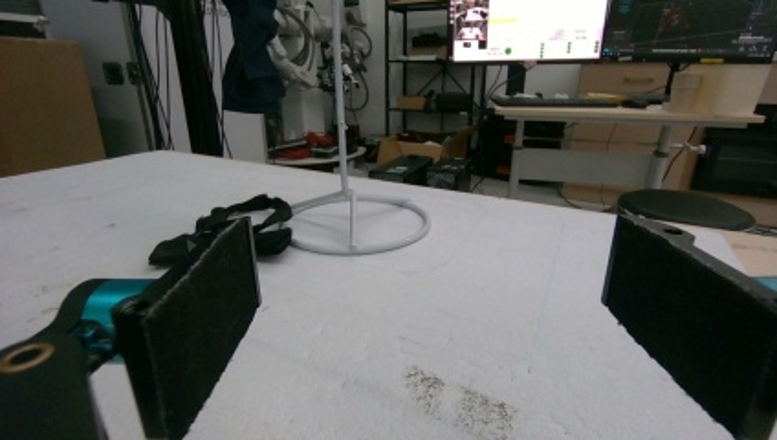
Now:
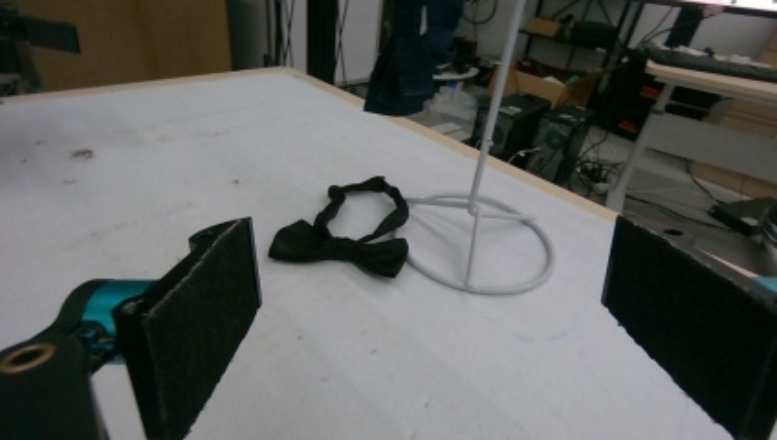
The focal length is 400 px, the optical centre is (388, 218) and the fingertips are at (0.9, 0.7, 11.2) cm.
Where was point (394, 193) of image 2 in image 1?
[276, 202]
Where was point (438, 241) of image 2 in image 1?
[324, 230]
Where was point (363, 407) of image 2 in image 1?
[258, 346]
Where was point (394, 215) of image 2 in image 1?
[277, 214]
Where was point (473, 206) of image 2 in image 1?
[347, 191]
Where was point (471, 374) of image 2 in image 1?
[362, 304]
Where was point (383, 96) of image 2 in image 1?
[235, 90]
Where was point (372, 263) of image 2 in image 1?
[259, 248]
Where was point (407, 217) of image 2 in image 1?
[291, 216]
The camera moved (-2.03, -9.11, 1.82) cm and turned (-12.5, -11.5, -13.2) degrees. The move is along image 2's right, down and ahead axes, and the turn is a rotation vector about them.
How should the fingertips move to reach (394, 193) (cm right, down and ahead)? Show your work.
Same point in image 1: (276, 202)
Lens distortion: small
With the camera's turn undone = (276, 202) rotated by (12.5, 11.5, 13.2) degrees = (373, 98)
Shift in y = 98 - 193 = -95 px
Pixels from centre = 98 - 218 = -120 px
Depth = (focal length * move down - pixels from centre * move ahead) / shift = (400 * (-9.11) - (-120) * 1.82) / (-95) = (-3644 - (-218.4)) / (-95) = -3425.6 / (-95) = 36.1 cm
Right of the camera = (x - centre x) * depth / focal length = (394 - 388) * 36.1 / 400 = 0.5 cm
Down from the camera = (y - centre y) * depth / focal length = (193 - 218) * 36.1 / 400 = -2.3 cm
Offset = (right, down, depth) - fingertips = (0.5, -2.3, 36.1) - (0.9, 0.7, 11.2) = (-0.4, -3.0, 24.9) cm
Would the fingertips close on that exact spot? no
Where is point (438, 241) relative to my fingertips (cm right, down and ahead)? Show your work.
Same point in image 1: (324, 230)
Lens distortion: small
With the camera's turn undone = (324, 230) rotated by (12.5, 11.5, 13.2) degrees = (413, 137)
Shift in y = 137 - 241 = -104 px
Pixels from centre = 137 - 218 = -81 px
Depth = (focal length * move down - pixels from centre * move ahead) / shift = (400 * (-9.11) - (-81) * 1.82) / (-104) = (-3644 - (-147.42)) / (-104) = -3496.58 / (-104) = 33.6 cm
Right of the camera = (x - centre x) * depth / focal length = (438 - 388) * 33.6 / 400 = 4.2 cm
Down from the camera = (y - centre y) * depth / focal length = (241 - 218) * 33.6 / 400 = 1.9 cm
Offset = (right, down, depth) - fingertips = (4.2, 1.9, 33.6) - (0.9, 0.7, 11.2) = (3.3, 1.2, 22.4) cm
Would the fingertips close on that exact spot? no
